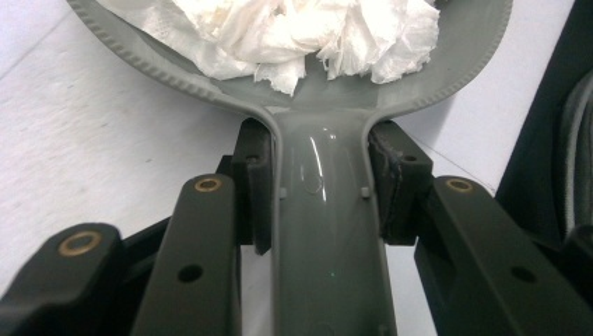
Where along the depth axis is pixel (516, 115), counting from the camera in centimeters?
15.1 cm.
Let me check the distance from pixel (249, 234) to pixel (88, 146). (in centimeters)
7.6 cm.
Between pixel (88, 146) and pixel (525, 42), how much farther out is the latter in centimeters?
4.8 cm.
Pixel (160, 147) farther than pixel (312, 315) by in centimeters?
4.2 cm.
